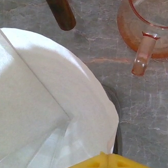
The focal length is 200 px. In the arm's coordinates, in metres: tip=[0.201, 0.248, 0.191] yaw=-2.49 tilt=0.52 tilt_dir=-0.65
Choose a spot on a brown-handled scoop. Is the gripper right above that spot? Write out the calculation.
Brown-handled scoop: at (58, 6)
Going straight down, the gripper lands at: (130, 121)
Gap right in the image: about -0.072 m
Gap up in the image: about 0.132 m
Image right, in the arm's axes = (cos(yaw), sin(yaw)) = (cos(-2.49), sin(-2.49)) = (-0.795, -0.606)
Image up, in the arm's axes = (-sin(yaw), cos(yaw)) = (0.606, -0.795)
Move = gap right * image right + gap up * image up = -0.072 * (-0.795, -0.606) + 0.132 * (0.606, -0.795) = (0.137, -0.061) m
Goal = tip + move = (0.201, 0.248) + (0.137, -0.061) = (0.338, 0.187) m
Length of the move = sqrt(0.137^2 + (-0.061)^2) = 0.150 m
Lined up (within 0.02 m)? 0.150 >= 0.02, so no
